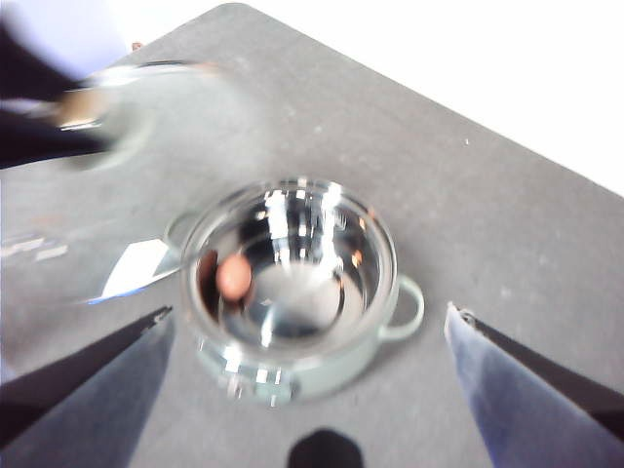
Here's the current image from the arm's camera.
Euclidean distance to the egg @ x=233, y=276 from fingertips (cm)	39.9
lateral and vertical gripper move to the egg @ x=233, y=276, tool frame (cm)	left: 10.1 / down: 16.4
